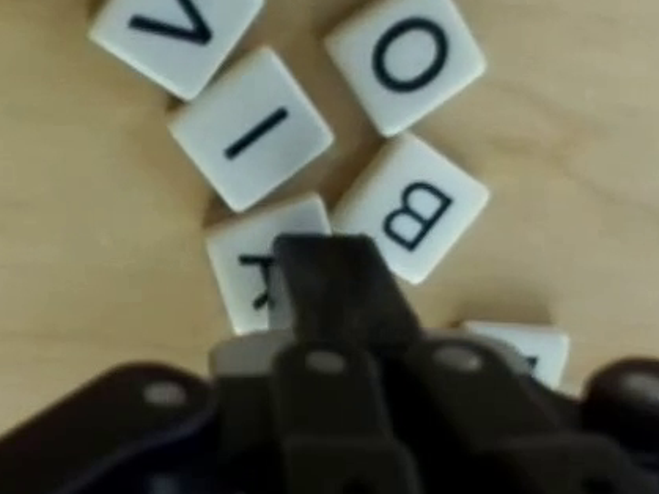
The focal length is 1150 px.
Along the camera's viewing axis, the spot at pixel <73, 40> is 16cm out.
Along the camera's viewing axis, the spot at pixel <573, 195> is 19cm out.
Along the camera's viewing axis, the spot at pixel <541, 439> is 11cm out.
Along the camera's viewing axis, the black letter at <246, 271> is 18cm out.
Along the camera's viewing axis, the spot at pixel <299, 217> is 18cm out.
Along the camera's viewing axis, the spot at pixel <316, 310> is 15cm out.
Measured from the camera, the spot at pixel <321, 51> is 17cm away.
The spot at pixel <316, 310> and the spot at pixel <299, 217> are 3cm apart.
